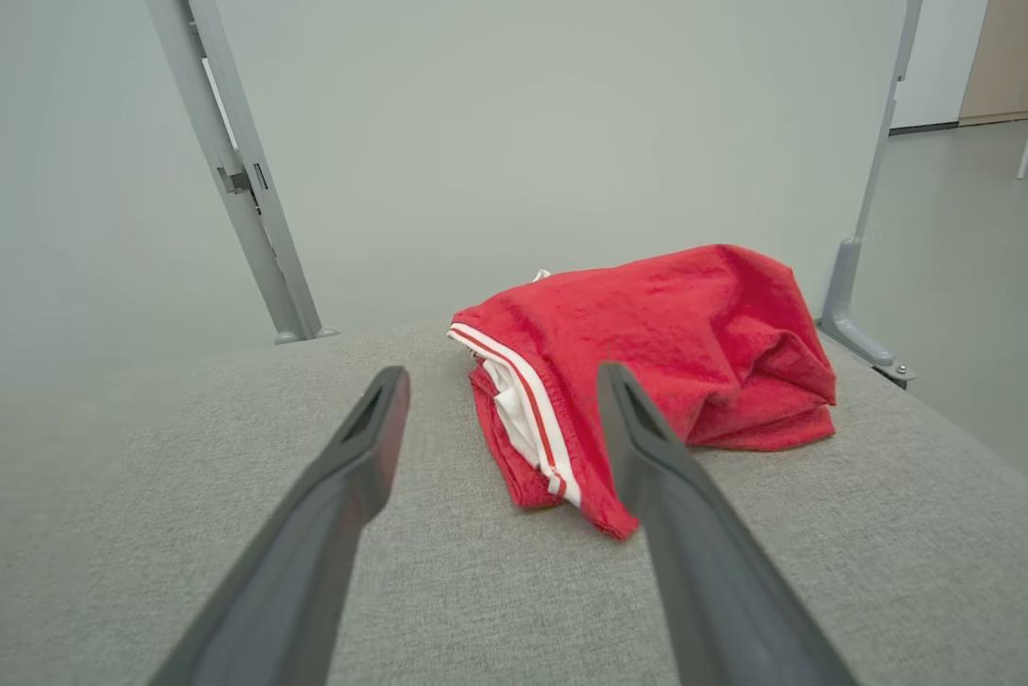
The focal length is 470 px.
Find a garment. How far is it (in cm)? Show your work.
Pixel: (667, 343)
Endpoints: (488, 448), (804, 304)
Size in the image = sqrt((804 - 488)**2 + (448 - 304)**2) = 347 px
Actual size ~ 20.0 cm
Distance = focal length * actual size / size in the image = 470 * 20.0 / 347 = 27.1 cm
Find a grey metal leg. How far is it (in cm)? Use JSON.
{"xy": [842, 280], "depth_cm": 84.1}
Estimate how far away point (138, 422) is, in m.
0.360
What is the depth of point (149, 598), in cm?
22.5
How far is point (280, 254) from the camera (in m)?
0.715
